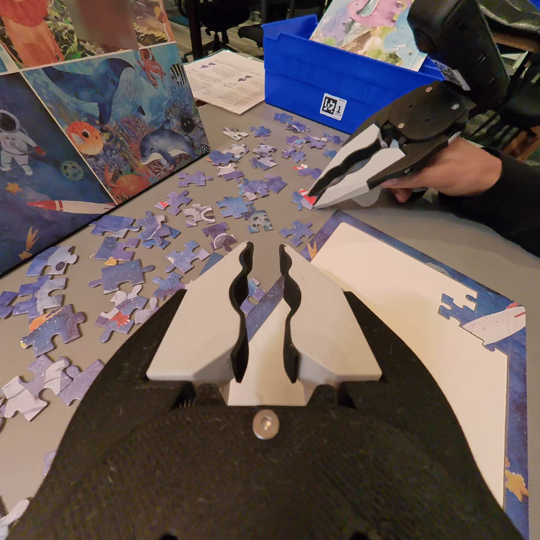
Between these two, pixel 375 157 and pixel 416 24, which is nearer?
pixel 416 24

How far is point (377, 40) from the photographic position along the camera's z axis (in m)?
0.42

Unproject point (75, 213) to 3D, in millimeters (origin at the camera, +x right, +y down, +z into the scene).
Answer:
(-183, -53, 213)

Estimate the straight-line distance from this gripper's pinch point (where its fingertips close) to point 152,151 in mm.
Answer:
206

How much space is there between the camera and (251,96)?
1.455ft

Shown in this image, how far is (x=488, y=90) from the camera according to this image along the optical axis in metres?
0.20

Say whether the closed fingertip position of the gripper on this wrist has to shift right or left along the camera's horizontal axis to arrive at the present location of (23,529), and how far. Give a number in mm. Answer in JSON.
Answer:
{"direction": "left", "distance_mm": 43}

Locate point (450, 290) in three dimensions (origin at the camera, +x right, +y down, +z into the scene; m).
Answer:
(0.184, 0.021, 0.231)

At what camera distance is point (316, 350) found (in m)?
0.07

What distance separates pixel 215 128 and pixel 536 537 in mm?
510

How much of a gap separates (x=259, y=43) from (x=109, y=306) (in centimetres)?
236.3

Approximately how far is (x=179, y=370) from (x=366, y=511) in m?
0.05

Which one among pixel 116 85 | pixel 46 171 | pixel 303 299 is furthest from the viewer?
pixel 116 85

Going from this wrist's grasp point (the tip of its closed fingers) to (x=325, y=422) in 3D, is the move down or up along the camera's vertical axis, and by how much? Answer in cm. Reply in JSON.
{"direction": "down", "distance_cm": 4.9}

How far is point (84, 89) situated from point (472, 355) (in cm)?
40.4

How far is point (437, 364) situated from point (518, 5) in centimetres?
165.7

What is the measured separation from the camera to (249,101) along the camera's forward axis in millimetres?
426

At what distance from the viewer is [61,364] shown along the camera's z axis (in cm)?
15.5

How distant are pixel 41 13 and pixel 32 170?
11.1cm

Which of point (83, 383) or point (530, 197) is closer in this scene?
point (83, 383)

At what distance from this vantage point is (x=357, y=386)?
0.06m

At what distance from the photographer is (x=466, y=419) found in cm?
16.6

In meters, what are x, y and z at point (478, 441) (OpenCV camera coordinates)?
(0.146, 0.120, 0.158)

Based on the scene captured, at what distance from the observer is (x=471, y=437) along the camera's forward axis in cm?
16.0

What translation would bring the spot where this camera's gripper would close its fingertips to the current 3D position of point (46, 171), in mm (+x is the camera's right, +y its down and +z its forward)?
(-187, -68, 36)

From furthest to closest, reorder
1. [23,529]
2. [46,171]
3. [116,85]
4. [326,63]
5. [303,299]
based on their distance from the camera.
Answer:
1. [326,63]
2. [116,85]
3. [46,171]
4. [303,299]
5. [23,529]

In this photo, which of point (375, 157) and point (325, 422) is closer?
point (325, 422)
